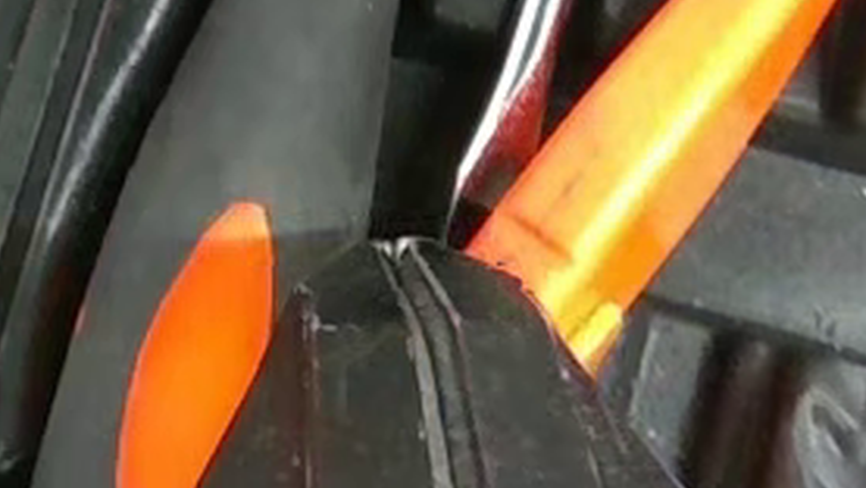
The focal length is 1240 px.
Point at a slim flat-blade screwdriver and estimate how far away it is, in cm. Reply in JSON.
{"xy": [648, 145], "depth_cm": 10.0}
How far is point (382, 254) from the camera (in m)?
0.10
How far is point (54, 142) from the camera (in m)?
0.11
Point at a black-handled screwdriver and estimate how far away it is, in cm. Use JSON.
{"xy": [251, 176], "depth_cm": 10.8}
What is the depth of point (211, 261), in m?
0.11
